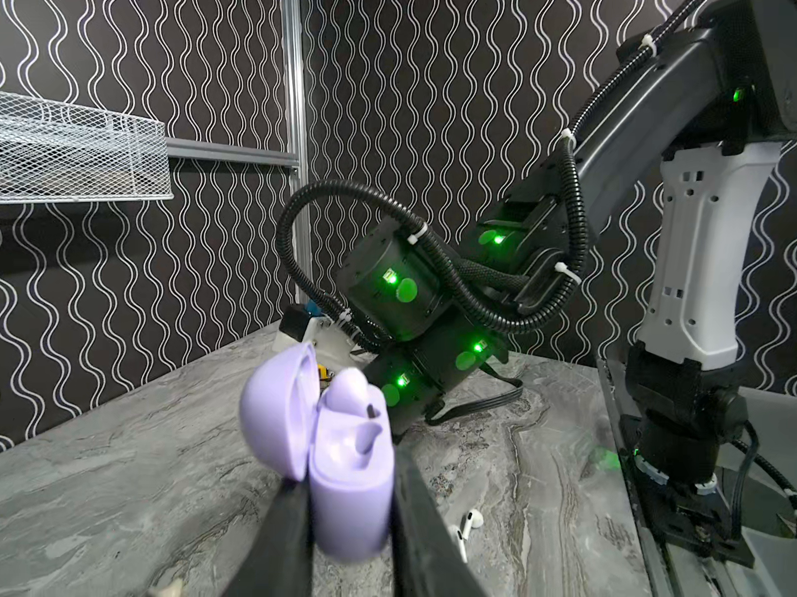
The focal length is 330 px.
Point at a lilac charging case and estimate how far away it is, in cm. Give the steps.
Position in the image: (349, 465)
Endpoints: (291, 478), (386, 412)
Apparent span = √((386 − 291)² + (478 − 412)²) = 116 px
Actual span ≈ 2.9 cm
Distance from the camera = focal length × actual span ÷ apparent span = 330 × 2.9 ÷ 116 = 8.2 cm
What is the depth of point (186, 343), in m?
0.717
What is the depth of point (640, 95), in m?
0.240
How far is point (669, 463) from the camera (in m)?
0.365
